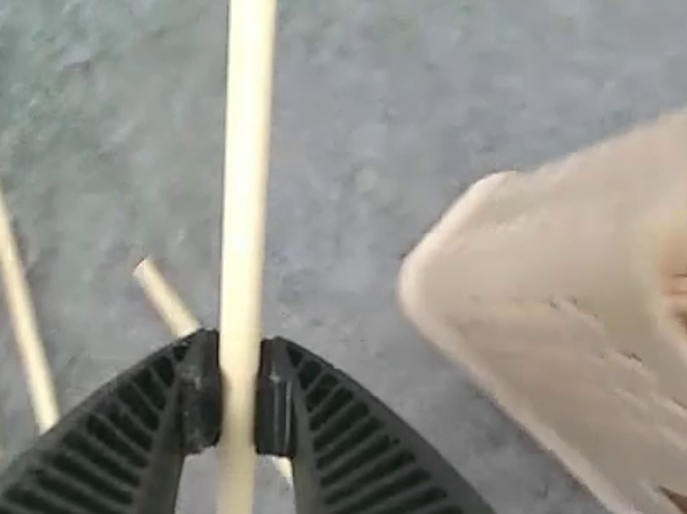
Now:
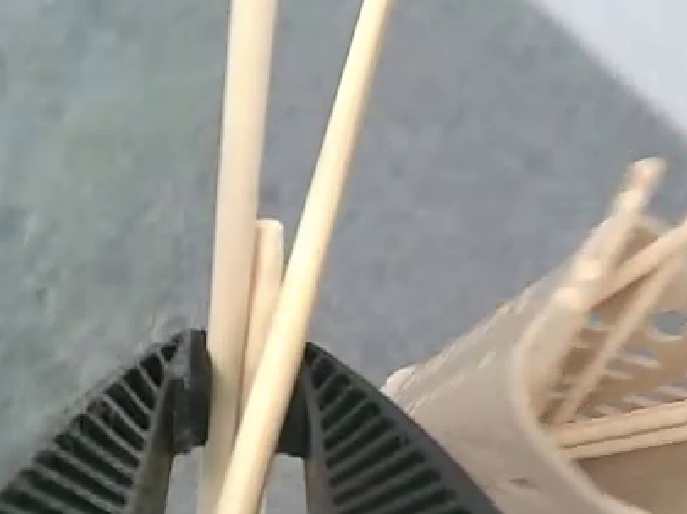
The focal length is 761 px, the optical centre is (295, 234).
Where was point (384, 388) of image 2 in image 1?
[454, 199]
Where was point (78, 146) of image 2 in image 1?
out of view
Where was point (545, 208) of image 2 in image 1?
out of view
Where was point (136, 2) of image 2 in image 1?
out of view
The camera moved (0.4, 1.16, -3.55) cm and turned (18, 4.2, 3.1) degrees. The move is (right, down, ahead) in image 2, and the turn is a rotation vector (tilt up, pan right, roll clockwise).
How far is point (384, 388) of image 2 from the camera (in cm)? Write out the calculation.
In image 1: (454, 199)
Lens distortion: small
With the camera's turn undone = (454, 199) rotated by (-18, -4.2, -3.1) degrees = (405, 435)
Disparity in y = 435 - 388 = 47 px
Pixels from centre = 435 - 234 = 201 px
Depth = (focal length × move down - pixels from centre × move ahead) / disparity = (761 × 1.16 - 201 × (-3.55)) / 47 = (882.76 - (-713.55)) / 47 = 1596.31 / 47 = 34.0 cm
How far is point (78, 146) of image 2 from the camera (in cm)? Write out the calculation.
In image 1: out of view, so can't triangulate
Depth ≈ 36.6 cm
